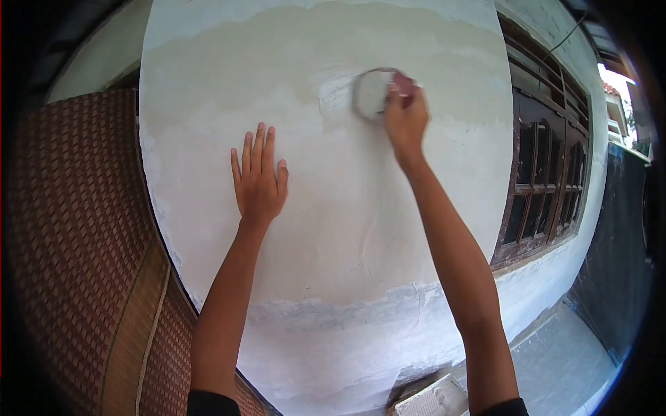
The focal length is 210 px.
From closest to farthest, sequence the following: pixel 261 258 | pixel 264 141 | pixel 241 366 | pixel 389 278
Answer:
pixel 264 141
pixel 261 258
pixel 389 278
pixel 241 366

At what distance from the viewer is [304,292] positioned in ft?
1.588

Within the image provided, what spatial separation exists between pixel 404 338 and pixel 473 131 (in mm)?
674

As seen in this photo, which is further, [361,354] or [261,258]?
[361,354]

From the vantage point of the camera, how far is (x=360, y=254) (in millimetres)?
460

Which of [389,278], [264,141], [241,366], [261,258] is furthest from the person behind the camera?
[241,366]

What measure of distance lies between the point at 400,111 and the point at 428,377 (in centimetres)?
139.8

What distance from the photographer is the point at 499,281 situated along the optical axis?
60.3cm

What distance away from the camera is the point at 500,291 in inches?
24.97

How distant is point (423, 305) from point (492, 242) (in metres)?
0.289

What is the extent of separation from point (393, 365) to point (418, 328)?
280mm

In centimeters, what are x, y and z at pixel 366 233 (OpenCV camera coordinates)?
(7.1, 4.2, 44.2)

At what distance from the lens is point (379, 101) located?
0.309 m

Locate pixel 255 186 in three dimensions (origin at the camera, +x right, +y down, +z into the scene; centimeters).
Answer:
(-13.2, -4.6, 34.9)

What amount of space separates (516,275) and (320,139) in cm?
88.0

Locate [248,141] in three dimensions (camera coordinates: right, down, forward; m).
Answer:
(-0.146, -0.125, 0.336)

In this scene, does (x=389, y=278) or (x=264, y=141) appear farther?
(x=389, y=278)

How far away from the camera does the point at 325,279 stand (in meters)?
0.475

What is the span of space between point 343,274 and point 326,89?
38.7 centimetres

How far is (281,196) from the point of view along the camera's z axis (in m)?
0.366

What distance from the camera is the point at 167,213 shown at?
373 mm

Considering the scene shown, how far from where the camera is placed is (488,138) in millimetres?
387
